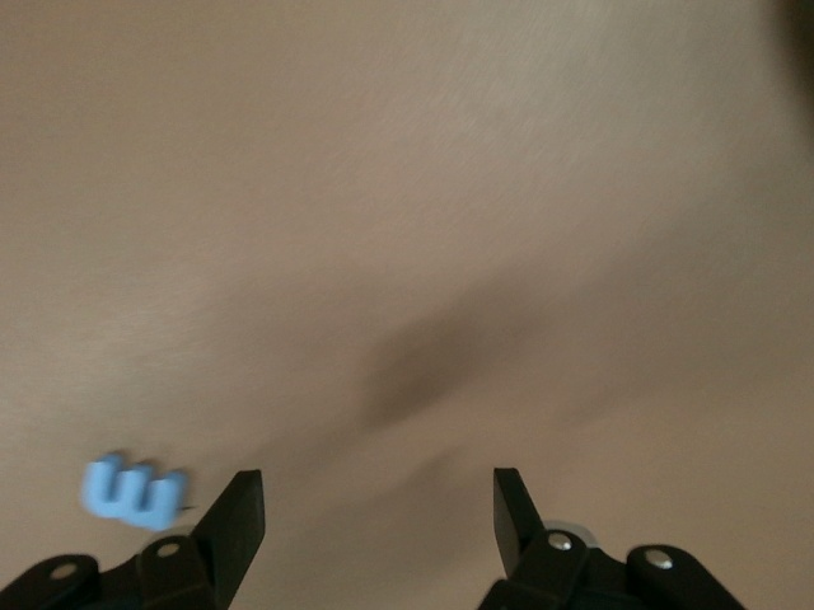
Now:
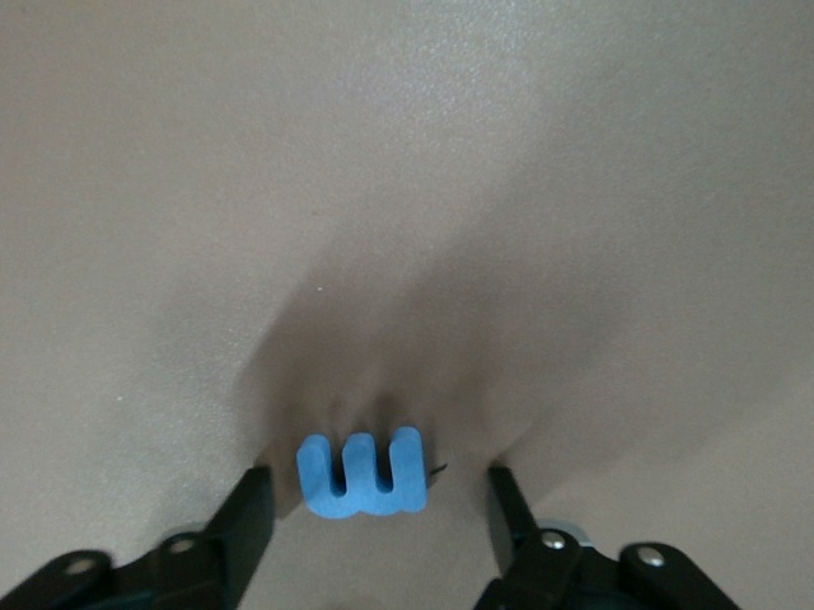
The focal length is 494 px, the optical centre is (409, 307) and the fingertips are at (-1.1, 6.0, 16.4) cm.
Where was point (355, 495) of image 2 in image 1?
[116, 506]
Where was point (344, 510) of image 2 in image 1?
[106, 512]
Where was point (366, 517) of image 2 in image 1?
[121, 523]
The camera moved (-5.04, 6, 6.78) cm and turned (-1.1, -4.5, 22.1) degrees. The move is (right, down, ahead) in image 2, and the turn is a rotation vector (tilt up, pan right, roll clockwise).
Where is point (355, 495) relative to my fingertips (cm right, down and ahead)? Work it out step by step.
In image 1: (116, 506)
Lens distortion: small
With the camera's turn undone = (116, 506) rotated by (1.1, 4.5, -22.1) degrees = (256, 572)
Disparity in x = 256 − 355 = -99 px
Pixels from centre = 256 − 409 = -153 px
Depth = (focal length × move right − pixels from centre × move ahead) / disparity = (494 × (-5.04) − (-153) × 6.78) / (-99) = (-2489.76 − (-1037.34)) / (-99) = -1452.42 / (-99) = 14.7 cm
Right of the camera = (x − centre x) × depth / focal length = (355 − 409) × 14.7 / 494 = -1.6 cm
Down from the camera = (y − centre y) × depth / focal length = (495 − 307) × 14.7 / 494 = 5.6 cm
Offset = (right, down, depth) − fingertips = (-1.6, 5.6, 14.7) − (-1.1, 6.0, 16.4) = (-0.5, -0.4, -1.7) cm
Between the fingers? yes
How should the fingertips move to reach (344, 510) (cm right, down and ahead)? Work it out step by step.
In image 1: (106, 512)
Lens distortion: small
With the camera's turn undone = (106, 512) rotated by (1.1, 4.5, -22.1) degrees = (250, 581)
Disparity in x = 250 − 344 = -94 px
Pixels from centre = 250 − 409 = -159 px
Depth = (focal length × move right − pixels from centre × move ahead) / disparity = (494 × (-5.04) − (-159) × 6.78) / (-94) = (-2489.76 − (-1078.02)) / (-94) = -1411.74 / (-94) = 15.0 cm
Right of the camera = (x − centre x) × depth / focal length = (344 − 409) × 15.0 / 494 = -2.0 cm
Down from the camera = (y − centre y) × depth / focal length = (510 − 307) × 15.0 / 494 = 6.2 cm
Offset = (right, down, depth) − fingertips = (-2.0, 6.2, 15.0) − (-1.1, 6.0, 16.4) = (-0.9, 0.2, -1.4) cm
Between the fingers? yes
